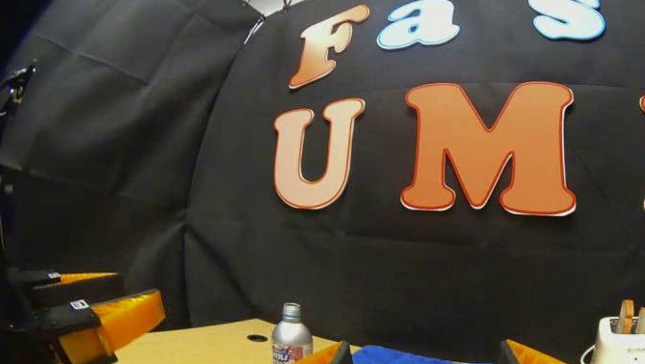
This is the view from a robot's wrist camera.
[request] Report the depth difference of the surface at <419, 78> with respect to the toaster @ <627, 351>. Measure in metres. Digits only.
[reply] 0.502
[request] Need depth of the surface at <310, 256> from the camera. Measure in metres. Digits only.
[reply] 0.765
[request] The surface at <492, 16> — depth? Measure in metres. Digits only.
[reply] 0.602
[request] From the camera, how far is the surface at <573, 38>? Measure in metres. Digits only.
[reply] 0.454
[request] Estimate the camera's range to the surface at <627, 307>. Measure in metres. Digits only.
[reply] 0.255
[request] Less than 1 meter between the lens and the surface at <523, 108>? Write 1 for yes and 0 for no.
[reply] 1
[request] Could you tell me how far apart the surface at <310, 256> and the toaster @ <627, 351> really are? Measure in metres. Digits only.
[reply] 0.707
[request] Range to the surface at <368, 70>? Measure in metres. Digits only.
[reply] 0.785
